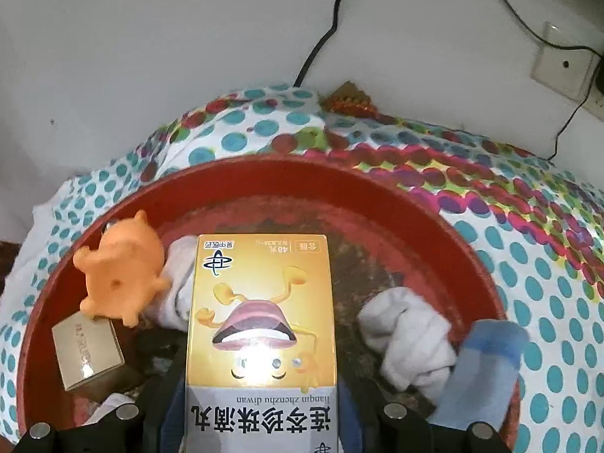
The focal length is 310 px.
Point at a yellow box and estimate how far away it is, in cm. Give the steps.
Location: (261, 336)
Endpoints: (187, 351), (334, 351)
Size in the image = 334 - 187 = 147 px
Real size ≈ 5.0 cm
Distance = focal length · real size / size in the image = 310 · 5.0 / 147 = 10.5 cm
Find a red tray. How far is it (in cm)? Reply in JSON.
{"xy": [384, 239], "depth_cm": 23.3}
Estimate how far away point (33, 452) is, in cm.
5.2
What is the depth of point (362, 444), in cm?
6.7
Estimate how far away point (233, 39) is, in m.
0.291
